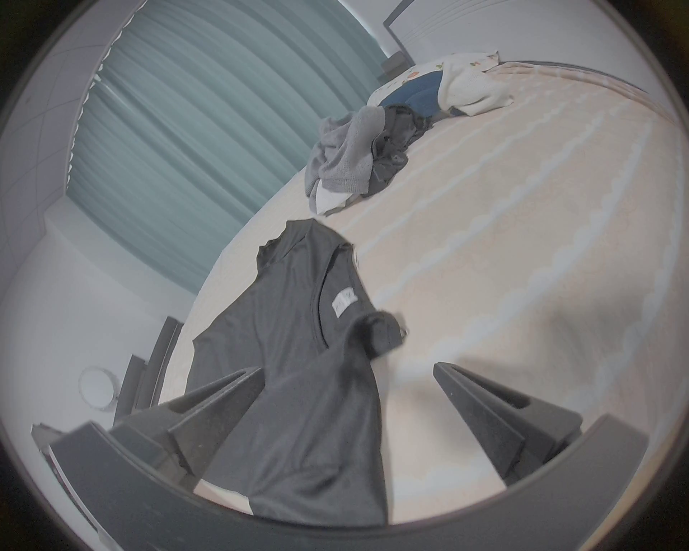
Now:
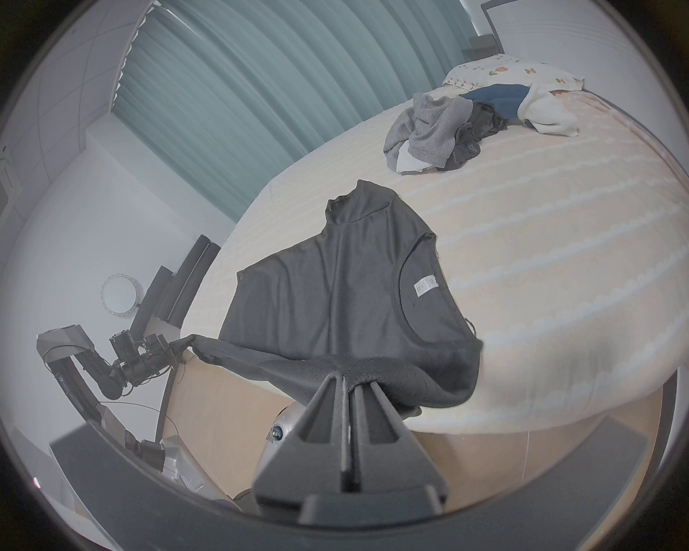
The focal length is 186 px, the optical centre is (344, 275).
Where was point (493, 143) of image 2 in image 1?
[421, 146]
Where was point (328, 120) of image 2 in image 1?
[266, 178]
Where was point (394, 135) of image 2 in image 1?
[310, 173]
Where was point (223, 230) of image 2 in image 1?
[186, 306]
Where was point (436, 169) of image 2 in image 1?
[361, 197]
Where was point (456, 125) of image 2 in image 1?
[369, 138]
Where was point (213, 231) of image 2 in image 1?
[178, 310]
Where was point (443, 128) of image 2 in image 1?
[353, 146]
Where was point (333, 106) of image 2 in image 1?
[268, 163]
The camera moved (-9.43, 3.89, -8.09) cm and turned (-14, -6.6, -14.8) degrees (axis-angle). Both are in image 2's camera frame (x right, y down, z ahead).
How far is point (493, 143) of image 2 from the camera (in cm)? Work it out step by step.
Match in image 1: (421, 146)
Lens distortion: too large to triangulate
Estimated depth ≈ 29.2 cm
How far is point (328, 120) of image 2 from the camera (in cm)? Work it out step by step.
Match in image 1: (266, 178)
Lens distortion: too large to triangulate
Estimated depth ≈ 123.4 cm
